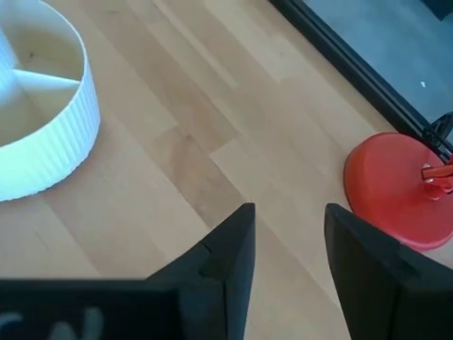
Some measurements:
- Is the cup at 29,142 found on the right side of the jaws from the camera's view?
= No.
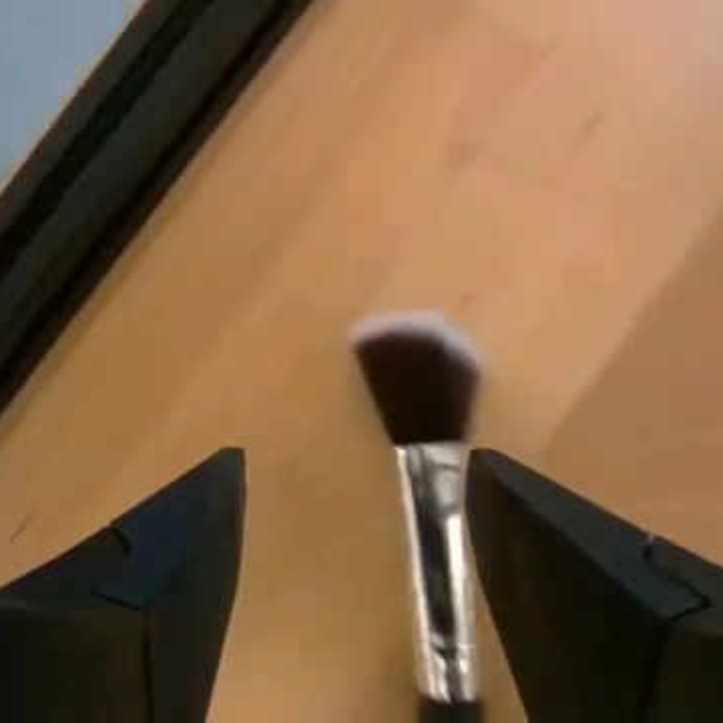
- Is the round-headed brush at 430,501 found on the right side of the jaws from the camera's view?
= Yes.
